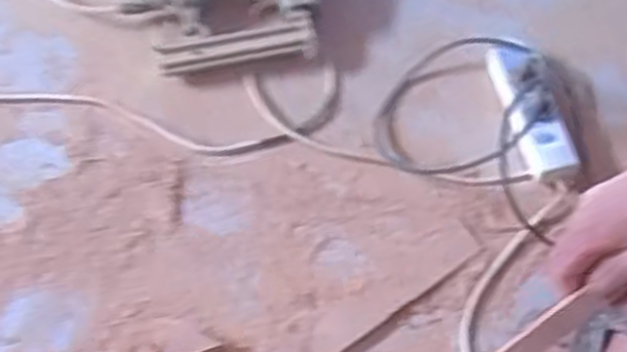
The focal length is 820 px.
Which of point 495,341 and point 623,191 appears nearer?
point 623,191

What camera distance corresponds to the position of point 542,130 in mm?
1054

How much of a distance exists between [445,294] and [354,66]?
34.3cm

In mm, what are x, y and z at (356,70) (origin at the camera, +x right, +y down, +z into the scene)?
(59, -146, 1139)

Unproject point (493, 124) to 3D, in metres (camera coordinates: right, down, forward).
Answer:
(0.231, -0.066, 1.077)

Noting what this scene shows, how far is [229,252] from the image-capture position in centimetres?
102.5

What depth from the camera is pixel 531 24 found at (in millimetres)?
1183

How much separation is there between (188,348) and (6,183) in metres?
0.331

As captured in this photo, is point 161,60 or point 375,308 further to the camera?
point 161,60

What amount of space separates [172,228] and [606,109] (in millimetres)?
608

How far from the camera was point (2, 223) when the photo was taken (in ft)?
3.343

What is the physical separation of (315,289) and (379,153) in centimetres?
20.9

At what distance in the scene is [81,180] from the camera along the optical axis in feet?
3.449

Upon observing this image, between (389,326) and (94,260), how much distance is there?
0.371m

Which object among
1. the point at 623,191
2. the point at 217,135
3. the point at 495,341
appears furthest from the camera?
the point at 217,135

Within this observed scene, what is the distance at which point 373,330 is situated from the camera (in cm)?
97.6

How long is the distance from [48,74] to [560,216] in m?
0.700

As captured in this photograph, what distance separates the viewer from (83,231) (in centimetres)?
101.8

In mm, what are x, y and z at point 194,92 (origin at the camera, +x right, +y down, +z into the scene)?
(-162, -113, 1105)

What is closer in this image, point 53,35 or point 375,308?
point 375,308

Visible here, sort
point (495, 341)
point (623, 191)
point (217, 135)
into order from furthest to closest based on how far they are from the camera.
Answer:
point (217, 135) > point (495, 341) > point (623, 191)

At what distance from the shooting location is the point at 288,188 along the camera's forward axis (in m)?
1.062

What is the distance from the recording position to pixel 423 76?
1132 millimetres
